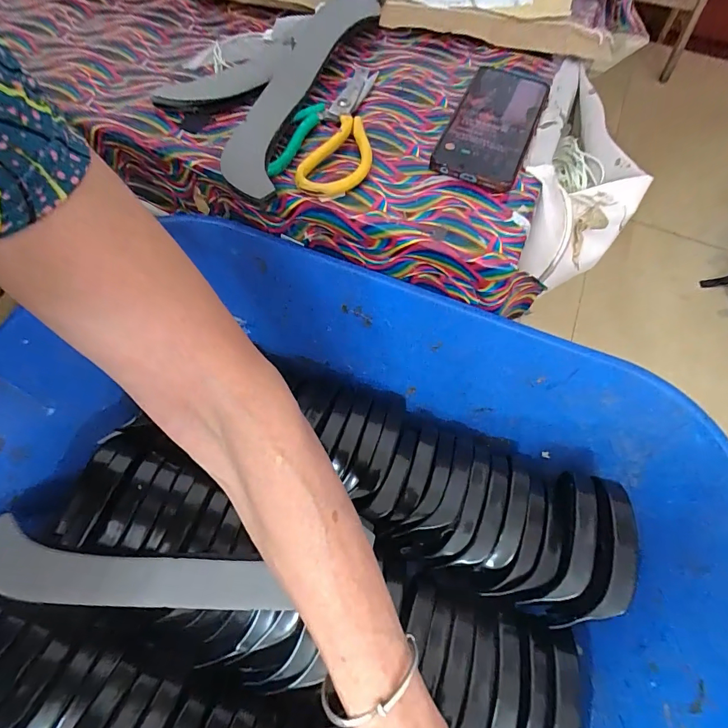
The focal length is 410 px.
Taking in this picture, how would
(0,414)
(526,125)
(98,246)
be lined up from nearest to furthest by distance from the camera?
(98,246), (0,414), (526,125)

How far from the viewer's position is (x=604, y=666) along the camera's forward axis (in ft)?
1.04

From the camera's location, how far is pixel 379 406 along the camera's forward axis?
42.0 cm

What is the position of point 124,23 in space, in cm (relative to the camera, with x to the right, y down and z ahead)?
(-27.6, -39.1, 47.3)

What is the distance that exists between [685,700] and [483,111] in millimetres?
491

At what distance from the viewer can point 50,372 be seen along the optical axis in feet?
1.18

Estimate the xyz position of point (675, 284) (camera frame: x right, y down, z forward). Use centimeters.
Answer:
(99.5, -25.3, 131.5)

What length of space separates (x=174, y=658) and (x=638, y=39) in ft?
3.95

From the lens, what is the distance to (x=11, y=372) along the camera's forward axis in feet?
1.11

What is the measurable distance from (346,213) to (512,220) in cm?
13.8

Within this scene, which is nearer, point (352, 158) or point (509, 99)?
point (352, 158)

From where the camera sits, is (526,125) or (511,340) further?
(526,125)

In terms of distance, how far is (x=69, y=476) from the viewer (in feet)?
1.24

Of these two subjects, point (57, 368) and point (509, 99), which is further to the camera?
point (509, 99)

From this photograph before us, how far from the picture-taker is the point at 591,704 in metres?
0.31

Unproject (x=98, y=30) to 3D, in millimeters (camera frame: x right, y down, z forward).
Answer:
(-302, -379, 468)

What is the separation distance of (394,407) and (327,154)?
9.77 inches

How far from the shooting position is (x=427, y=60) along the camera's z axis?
0.46 meters

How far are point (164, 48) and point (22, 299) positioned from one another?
435 mm

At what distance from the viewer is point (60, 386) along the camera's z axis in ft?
1.21

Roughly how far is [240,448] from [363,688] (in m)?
0.14

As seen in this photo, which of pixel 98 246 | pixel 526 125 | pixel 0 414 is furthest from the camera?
pixel 526 125

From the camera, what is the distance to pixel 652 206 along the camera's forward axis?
1388mm
